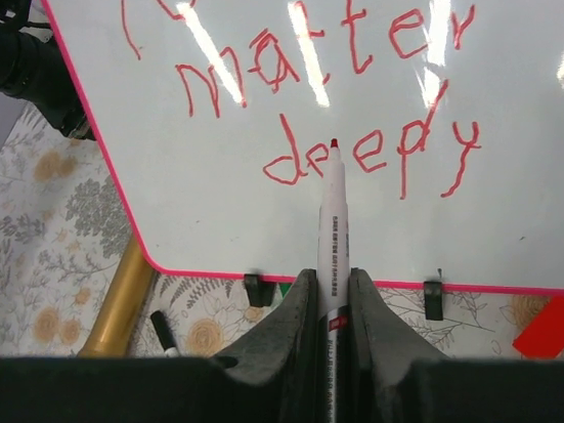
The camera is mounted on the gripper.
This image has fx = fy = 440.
For the red block seen at x=553, y=328 and the spot at pixel x=176, y=311, whose distance to the camera is larger?
The spot at pixel x=176, y=311
What distance separates the spot at pixel x=512, y=341 from the camera? A rough figure will do. Write numbers in words.
Two hundred ninety-eight millimetres
Between the spot at pixel x=336, y=76 and the spot at pixel x=444, y=44, which is further from where the shot was taken?
The spot at pixel x=336, y=76
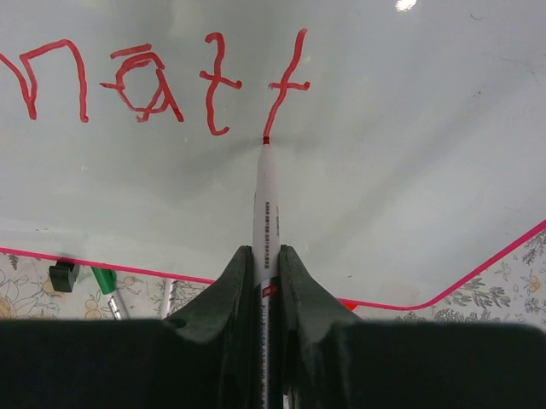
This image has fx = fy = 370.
For the white red-tipped marker seen at x=266, y=200 and the whiteboard seen at x=432, y=128, whose distance to the camera is larger?
The whiteboard
What distance separates the spot at pixel x=492, y=192 from the camera? A rough figure will do. Write numbers in words.
Two hundred four millimetres
Between the spot at pixel x=178, y=42 and the spot at pixel x=138, y=115, which is further from where the shot was taken?
The spot at pixel x=138, y=115
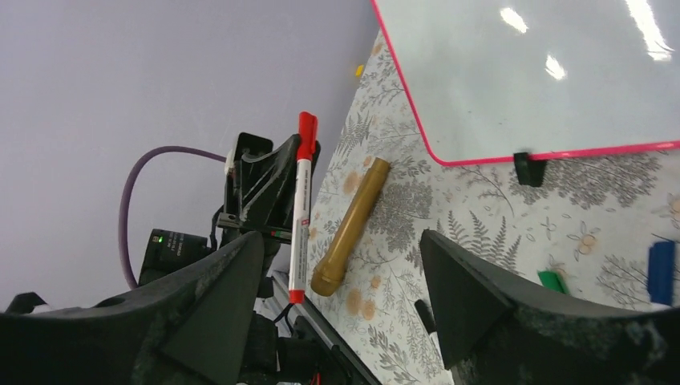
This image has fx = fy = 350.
For the gold cylinder seen at x=350, y=227 and the marker seen at x=301, y=210, whose distance to the camera is larger?
The gold cylinder
What distance separates the spot at pixel x=641, y=121 from the camera? A rough figure will do. Write numbers in words.
Two hundred thirty-seven millimetres
Between the spot at pixel x=514, y=30 and the spot at pixel x=653, y=135, which is further from where the shot was taken?
The spot at pixel x=514, y=30
